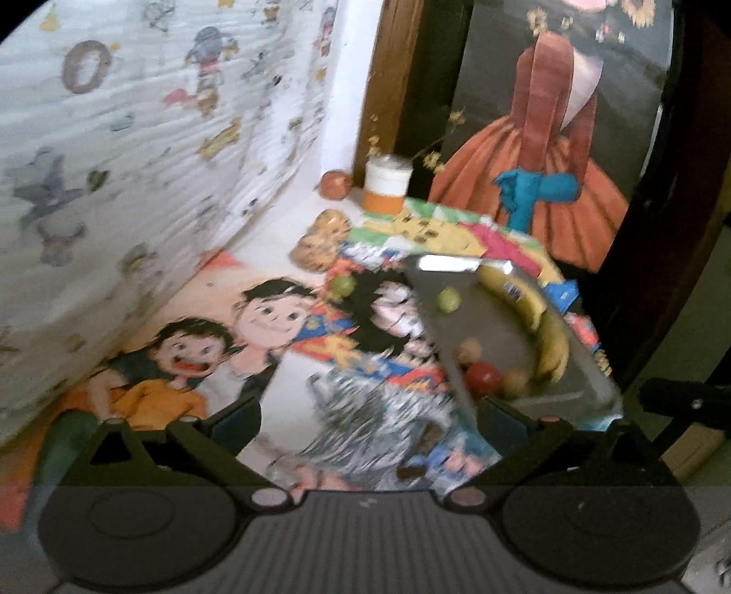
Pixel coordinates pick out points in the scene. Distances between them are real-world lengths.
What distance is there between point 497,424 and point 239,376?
0.213 meters

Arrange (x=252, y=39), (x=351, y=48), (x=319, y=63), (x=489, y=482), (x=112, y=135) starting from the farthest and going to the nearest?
1. (x=351, y=48)
2. (x=319, y=63)
3. (x=252, y=39)
4. (x=112, y=135)
5. (x=489, y=482)

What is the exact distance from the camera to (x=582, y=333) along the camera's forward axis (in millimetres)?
400

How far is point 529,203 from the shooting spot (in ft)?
2.735

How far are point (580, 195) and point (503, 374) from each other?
0.770 metres

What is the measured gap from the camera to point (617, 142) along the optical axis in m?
0.662

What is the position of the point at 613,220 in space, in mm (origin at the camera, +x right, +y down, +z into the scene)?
(736, -290, 793)

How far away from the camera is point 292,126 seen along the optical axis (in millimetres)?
397

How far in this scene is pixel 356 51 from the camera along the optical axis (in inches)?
20.78

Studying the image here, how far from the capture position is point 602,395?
30.1cm

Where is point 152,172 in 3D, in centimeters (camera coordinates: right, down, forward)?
(-16.1, -10.8, 20.0)

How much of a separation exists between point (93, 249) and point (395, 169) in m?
0.506

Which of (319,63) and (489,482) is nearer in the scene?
(489,482)

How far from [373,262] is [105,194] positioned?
349 mm

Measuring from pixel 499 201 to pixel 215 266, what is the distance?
775 millimetres

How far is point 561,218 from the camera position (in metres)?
0.836

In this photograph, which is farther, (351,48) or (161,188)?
(351,48)

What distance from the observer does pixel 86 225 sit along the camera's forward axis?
6.09 inches

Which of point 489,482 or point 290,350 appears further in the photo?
point 290,350

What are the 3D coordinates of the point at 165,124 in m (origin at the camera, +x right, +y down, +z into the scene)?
(-0.152, -0.144, 0.190)

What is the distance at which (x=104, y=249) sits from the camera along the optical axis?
17.6 cm

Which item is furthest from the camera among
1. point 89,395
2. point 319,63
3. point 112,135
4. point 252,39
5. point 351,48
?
point 351,48

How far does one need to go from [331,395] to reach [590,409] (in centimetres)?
25.9
